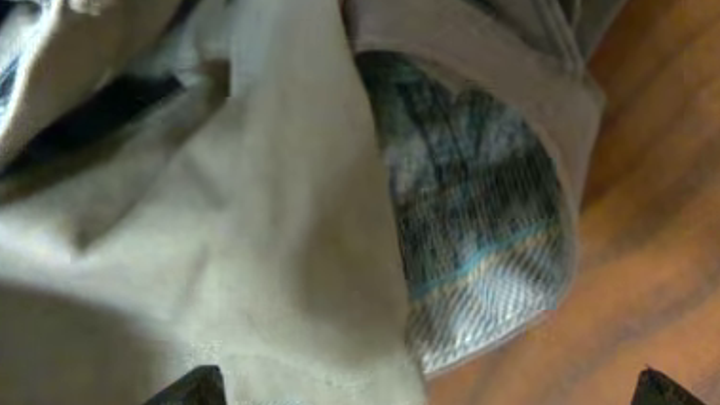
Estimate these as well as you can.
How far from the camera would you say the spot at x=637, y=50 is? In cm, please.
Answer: 16.4 cm
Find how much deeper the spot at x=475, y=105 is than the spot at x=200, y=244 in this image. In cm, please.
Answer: 2.3 cm
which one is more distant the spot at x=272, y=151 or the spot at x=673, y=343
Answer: the spot at x=673, y=343
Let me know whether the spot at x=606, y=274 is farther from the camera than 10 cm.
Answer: yep
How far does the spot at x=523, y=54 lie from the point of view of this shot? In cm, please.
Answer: 14.5 cm
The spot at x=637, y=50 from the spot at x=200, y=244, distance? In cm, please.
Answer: 12.6 cm
